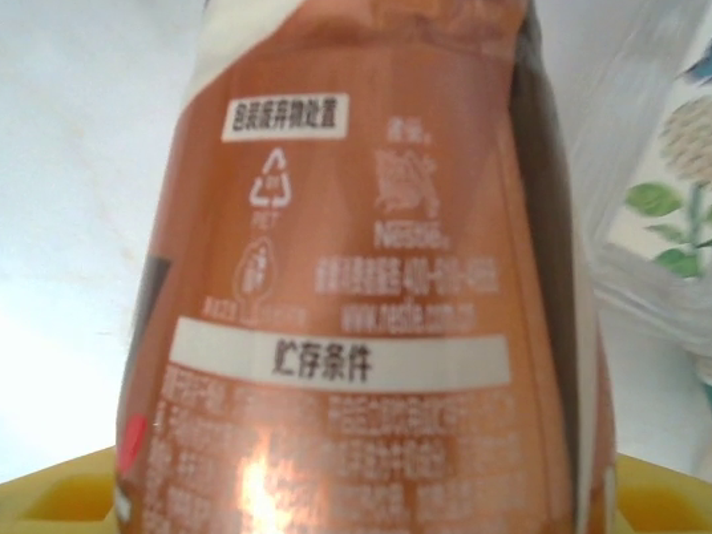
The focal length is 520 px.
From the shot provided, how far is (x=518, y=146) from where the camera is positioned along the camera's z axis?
0.060 meters

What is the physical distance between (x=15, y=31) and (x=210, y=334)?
0.585 feet

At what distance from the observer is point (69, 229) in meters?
0.178

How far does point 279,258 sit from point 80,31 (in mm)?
168

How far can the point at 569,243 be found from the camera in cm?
6.2

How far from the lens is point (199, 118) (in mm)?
67

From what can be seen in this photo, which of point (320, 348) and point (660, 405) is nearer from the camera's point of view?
point (320, 348)

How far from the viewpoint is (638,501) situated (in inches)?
2.67

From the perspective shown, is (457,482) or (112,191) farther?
(112,191)

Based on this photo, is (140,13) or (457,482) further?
(140,13)

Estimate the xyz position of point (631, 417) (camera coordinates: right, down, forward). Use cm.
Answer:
(9.9, 5.4, 18.5)

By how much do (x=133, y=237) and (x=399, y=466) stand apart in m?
0.155

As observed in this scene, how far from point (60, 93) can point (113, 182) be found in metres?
0.035

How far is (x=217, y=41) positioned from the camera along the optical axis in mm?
71

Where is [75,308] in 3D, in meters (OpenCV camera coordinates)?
(-0.096, 0.014, 0.178)

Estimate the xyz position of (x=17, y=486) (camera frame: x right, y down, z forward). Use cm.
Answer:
(-4.4, 2.9, 6.8)

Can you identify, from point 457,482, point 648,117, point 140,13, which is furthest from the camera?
point 140,13

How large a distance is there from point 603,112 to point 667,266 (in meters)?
0.079

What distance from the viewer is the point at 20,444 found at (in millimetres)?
177

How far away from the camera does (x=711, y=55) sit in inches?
4.86

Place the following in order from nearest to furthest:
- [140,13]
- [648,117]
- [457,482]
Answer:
[457,482] < [648,117] < [140,13]

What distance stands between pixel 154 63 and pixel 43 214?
0.064m

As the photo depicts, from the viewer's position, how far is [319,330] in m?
0.052
